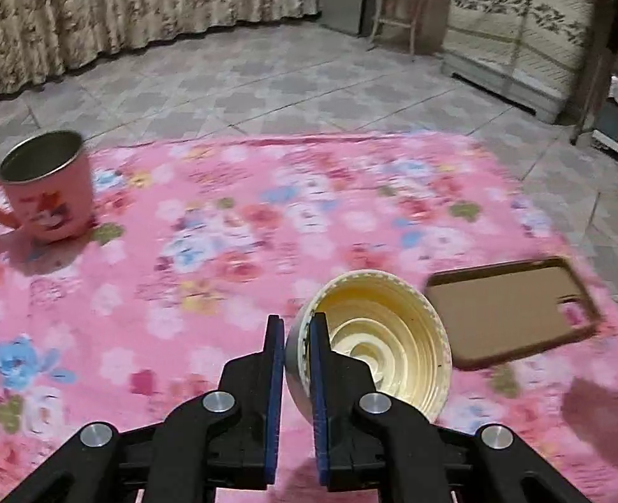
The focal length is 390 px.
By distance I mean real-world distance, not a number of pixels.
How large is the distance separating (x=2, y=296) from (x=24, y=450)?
0.127 meters

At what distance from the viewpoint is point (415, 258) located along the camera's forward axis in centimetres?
29.1

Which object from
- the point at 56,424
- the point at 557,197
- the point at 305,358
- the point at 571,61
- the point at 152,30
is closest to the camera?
the point at 305,358

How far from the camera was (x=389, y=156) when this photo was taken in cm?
38.7

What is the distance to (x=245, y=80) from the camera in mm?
1687

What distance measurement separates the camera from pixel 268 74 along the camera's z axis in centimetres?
175.8

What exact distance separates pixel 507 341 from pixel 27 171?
38.4 centimetres

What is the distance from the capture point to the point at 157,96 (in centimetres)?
153.8

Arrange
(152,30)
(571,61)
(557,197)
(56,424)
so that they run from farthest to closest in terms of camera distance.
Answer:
(152,30), (571,61), (557,197), (56,424)

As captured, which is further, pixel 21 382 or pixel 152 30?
pixel 152 30

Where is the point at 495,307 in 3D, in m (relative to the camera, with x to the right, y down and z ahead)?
(0.134, 0.042, 0.260)

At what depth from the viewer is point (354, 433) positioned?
0.073 m

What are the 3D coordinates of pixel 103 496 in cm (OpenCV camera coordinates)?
(-3.5, 4.3, 5.2)

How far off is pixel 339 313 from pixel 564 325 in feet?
0.718

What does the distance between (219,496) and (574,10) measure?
2.101 meters

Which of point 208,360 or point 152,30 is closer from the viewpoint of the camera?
point 208,360

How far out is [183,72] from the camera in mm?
1757

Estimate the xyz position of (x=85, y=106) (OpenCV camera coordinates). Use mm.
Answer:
(-987, -631, 1462)

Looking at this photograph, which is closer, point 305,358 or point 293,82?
point 305,358

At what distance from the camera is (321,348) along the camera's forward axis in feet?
0.333

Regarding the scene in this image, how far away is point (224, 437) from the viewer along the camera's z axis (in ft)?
0.232

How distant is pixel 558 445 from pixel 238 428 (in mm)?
214

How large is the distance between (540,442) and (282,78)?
1816 mm
